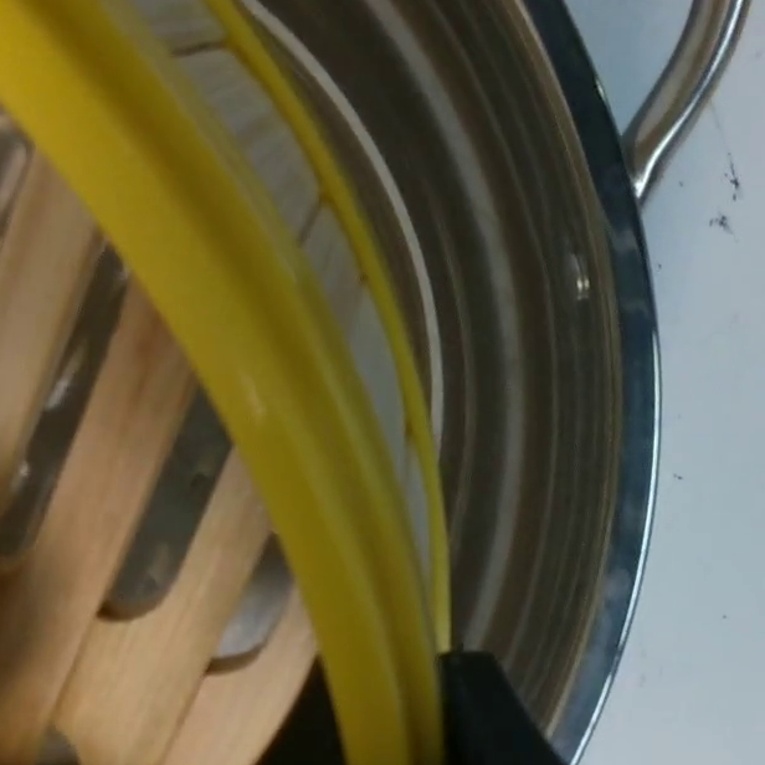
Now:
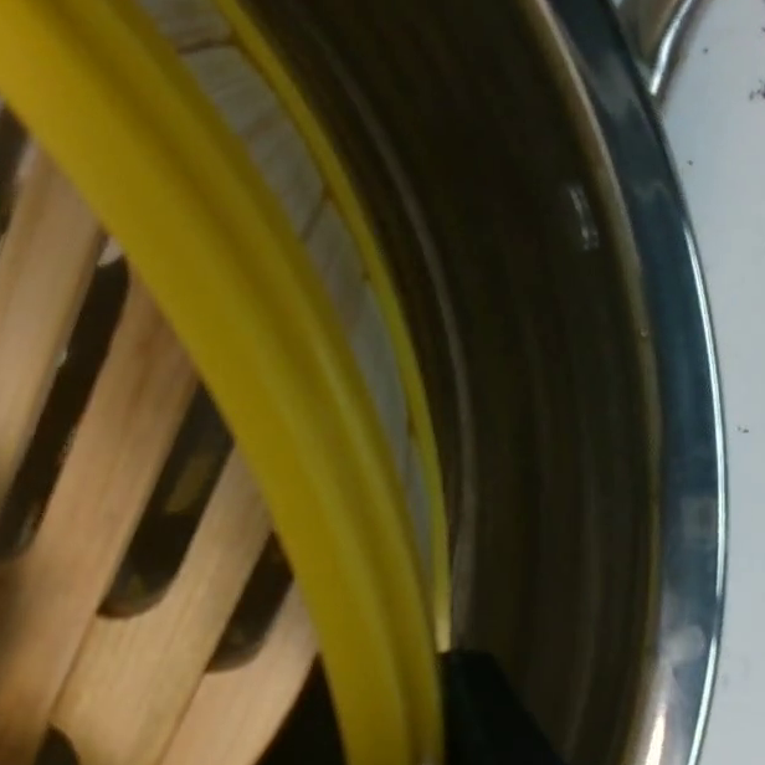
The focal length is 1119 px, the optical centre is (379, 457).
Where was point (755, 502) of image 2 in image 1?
[680, 540]
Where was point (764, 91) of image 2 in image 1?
[720, 220]
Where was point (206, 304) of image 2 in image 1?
moved
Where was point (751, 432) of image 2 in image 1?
[684, 483]
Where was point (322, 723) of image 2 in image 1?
on the gripper
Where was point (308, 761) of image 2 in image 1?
on the gripper
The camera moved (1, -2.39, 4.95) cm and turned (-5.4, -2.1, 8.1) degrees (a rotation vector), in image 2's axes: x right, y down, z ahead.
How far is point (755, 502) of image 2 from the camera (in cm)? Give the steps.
Match in image 1: (680, 540)
Lens distortion: small
Corrected for the turn = (680, 540) rotated by (5.4, 2.1, -8.1) degrees = (725, 388)
Shift in y = 388 - 502 = -114 px
Pixels from centre = 388 - 457 = -69 px
Depth = (focal length × move down - pixels from centre × move ahead) / shift = (1119 × (-2.39) - (-69) × 4.95) / (-114) = (-2674.41 - (-341.55)) / (-114) = -2332.86 / (-114) = 20.5 cm
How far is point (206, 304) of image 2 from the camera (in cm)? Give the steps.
Match in image 1: it moved, so can't triangulate
Depth by eye ≈ 8.0 cm
